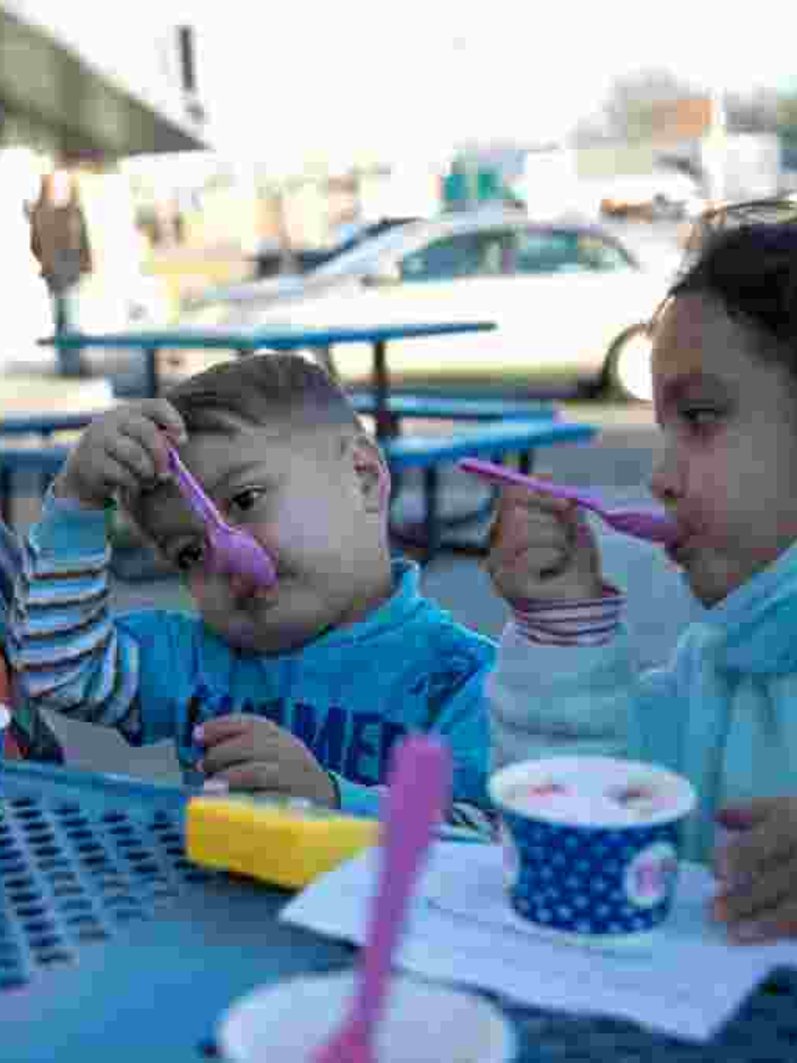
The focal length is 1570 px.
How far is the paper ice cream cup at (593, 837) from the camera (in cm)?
87.3
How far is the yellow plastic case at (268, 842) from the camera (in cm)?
101.4
